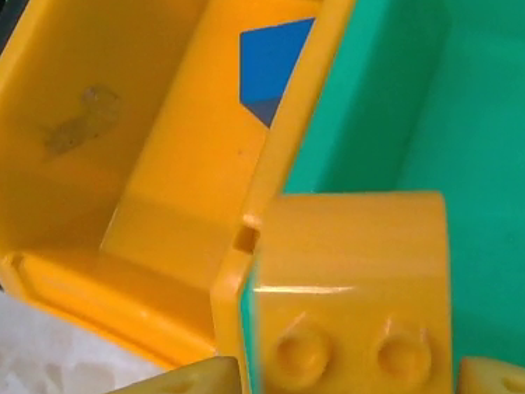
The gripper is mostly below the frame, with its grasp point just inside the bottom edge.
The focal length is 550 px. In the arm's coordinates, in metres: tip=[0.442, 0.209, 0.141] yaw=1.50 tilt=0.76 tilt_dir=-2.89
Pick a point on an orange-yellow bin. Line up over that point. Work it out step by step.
Orange-yellow bin: at (112, 177)
Where the gripper would land: (348, 385)
Error right in the image ~ -0.141 m
Error up in the image ~ 0.075 m
Image right, in the arm's axes = (cos(yaw), sin(yaw)) = (cos(1.50), sin(1.50)) = (0.071, 0.997)
Image up, in the arm's axes = (-sin(yaw), cos(yaw)) = (-0.997, 0.071)
Move = error right * image right + error up * image up = -0.141 * (0.071, 0.997) + 0.075 * (-0.997, 0.071) = (-0.085, -0.135) m
Goal = tip + move = (0.442, 0.209) + (-0.085, -0.135) = (0.357, 0.074) m
Length of the move = sqrt((-0.085)**2 + (-0.135)**2) = 0.160 m
Already lined up (within 0.02 m)? 0.160 >= 0.02, so no
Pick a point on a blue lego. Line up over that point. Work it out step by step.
Blue lego: at (268, 51)
Where the gripper would land: (348, 385)
Error right in the image ~ -0.055 m
Error up in the image ~ 0.113 m
Image right, in the arm's axes = (cos(yaw), sin(yaw)) = (cos(1.50), sin(1.50)) = (0.071, 0.997)
Image up, in the arm's axes = (-sin(yaw), cos(yaw)) = (-0.997, 0.071)
Move = error right * image right + error up * image up = -0.055 * (0.071, 0.997) + 0.113 * (-0.997, 0.071) = (-0.117, -0.047) m
Goal = tip + move = (0.442, 0.209) + (-0.117, -0.047) = (0.325, 0.162) m
Length of the move = sqrt((-0.117)**2 + (-0.047)**2) = 0.126 m
Already lined up (within 0.02 m)? 0.126 >= 0.02, so no
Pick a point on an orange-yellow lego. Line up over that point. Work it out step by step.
Orange-yellow lego: at (352, 286)
Where the gripper would land: (348, 385)
Error right in the image ~ 0.007 m
Error up in the image ~ 0.016 m
Image right, in the arm's axes = (cos(yaw), sin(yaw)) = (cos(1.50), sin(1.50)) = (0.071, 0.997)
Image up, in the arm's axes = (-sin(yaw), cos(yaw)) = (-0.997, 0.071)
Move = error right * image right + error up * image up = 0.007 * (0.071, 0.997) + 0.016 * (-0.997, 0.071) = (-0.015, 0.008) m
Goal = tip + move = (0.442, 0.209) + (-0.015, 0.008) = (0.427, 0.217) m
Length of the move = sqrt((-0.015)**2 + 0.008**2) = 0.017 m
Already lined up (within 0.02 m)? 0.017 < 0.02, so yes
